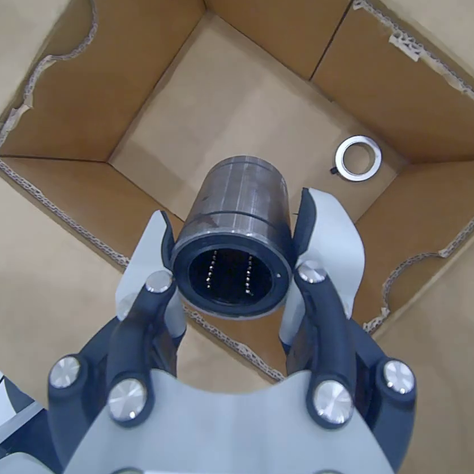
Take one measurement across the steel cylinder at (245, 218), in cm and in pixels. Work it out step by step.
Real size ≈ 7.8 cm
Opposite edges: (215, 316), (263, 160)
Size in pixels = sqrt((263 - 215)^2 + (316 - 160)^2) = 163 px
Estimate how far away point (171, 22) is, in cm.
25.8
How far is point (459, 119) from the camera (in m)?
0.18
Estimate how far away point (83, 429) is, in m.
0.06
